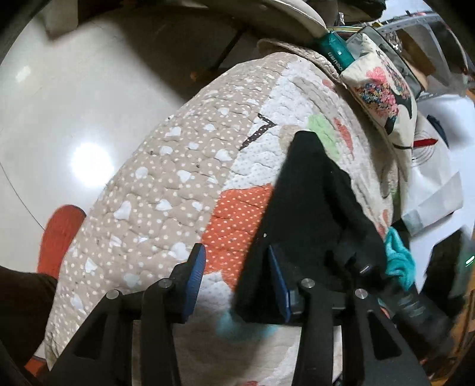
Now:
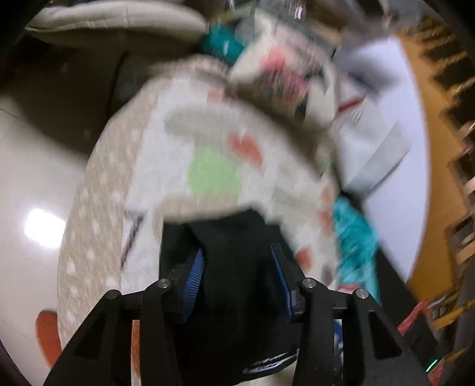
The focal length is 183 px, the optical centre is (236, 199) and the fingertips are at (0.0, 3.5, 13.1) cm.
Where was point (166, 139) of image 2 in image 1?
[294, 91]
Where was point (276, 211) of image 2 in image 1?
[355, 195]
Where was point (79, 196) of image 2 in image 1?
[204, 94]
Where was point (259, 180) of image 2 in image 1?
[349, 163]
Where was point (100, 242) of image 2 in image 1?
[224, 122]
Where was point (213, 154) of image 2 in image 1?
[324, 120]
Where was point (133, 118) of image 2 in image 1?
[267, 66]
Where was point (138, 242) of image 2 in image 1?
[264, 140]
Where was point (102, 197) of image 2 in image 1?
[236, 97]
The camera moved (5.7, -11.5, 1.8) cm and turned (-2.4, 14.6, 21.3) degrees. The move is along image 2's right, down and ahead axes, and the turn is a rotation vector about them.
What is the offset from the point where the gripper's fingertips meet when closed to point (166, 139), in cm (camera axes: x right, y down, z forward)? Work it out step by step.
In image 1: (294, 91)
Lens distortion: too large to triangulate
Depth by eye ~ 23.3 cm
Right of the camera ~ -9.9 cm
Down from the camera ~ -8.3 cm
From the fingertips = (right, down, depth) - fingertips = (-9.9, -8.3, 23.3) - (0.0, 3.5, 13.1) = (-9.9, -11.8, 10.2) cm
Is that point where the fingertips would close? no
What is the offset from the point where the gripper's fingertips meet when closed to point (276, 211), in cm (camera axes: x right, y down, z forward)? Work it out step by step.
In image 1: (355, 195)
Lens distortion: too large to triangulate
Depth by eye ~ 34.4 cm
Right of the camera = (x - centre x) * depth / focal length = (276 - 236) * 34.4 / 183 = 7.5 cm
Down from the camera = (y - centre y) * depth / focal length = (211 - 199) * 34.4 / 183 = 2.3 cm
From the fingertips = (right, down, depth) - fingertips = (7.5, 2.3, 34.4) - (0.0, 3.5, 13.1) = (7.5, -1.2, 21.3) cm
Is that point where the fingertips would close? no
